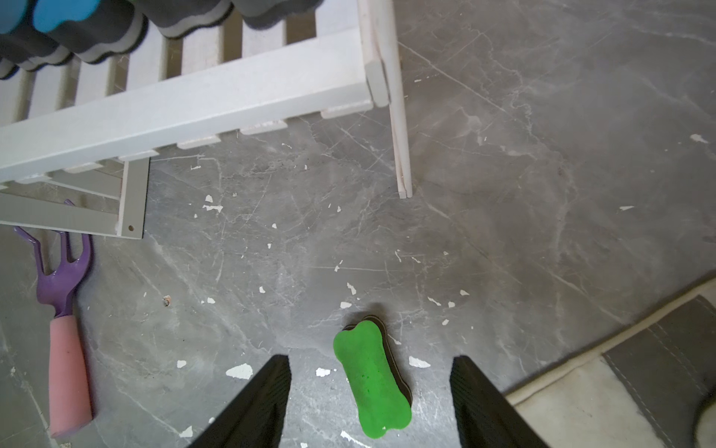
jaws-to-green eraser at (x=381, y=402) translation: right 11 mm / down 96 mm / forward 45 mm
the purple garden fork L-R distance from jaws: left 273 mm
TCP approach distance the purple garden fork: 73 mm
